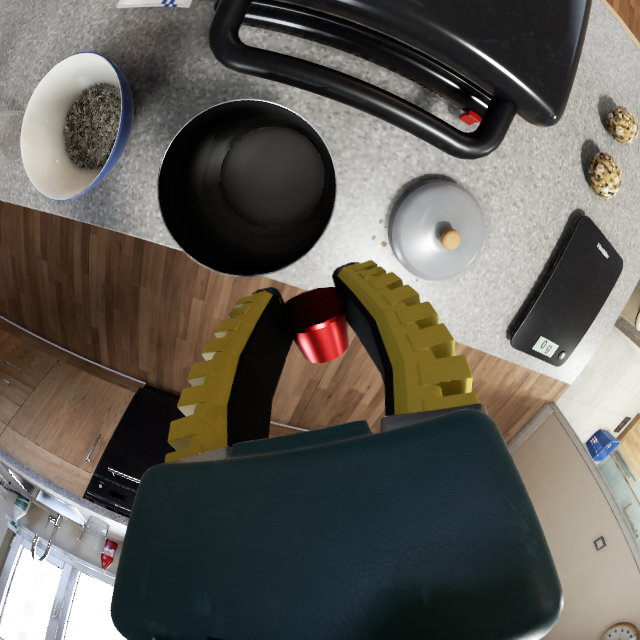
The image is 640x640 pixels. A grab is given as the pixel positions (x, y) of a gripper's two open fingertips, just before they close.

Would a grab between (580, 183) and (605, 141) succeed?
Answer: Yes

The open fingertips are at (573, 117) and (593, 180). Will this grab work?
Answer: No

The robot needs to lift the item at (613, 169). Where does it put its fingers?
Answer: [[594, 145], [606, 202]]

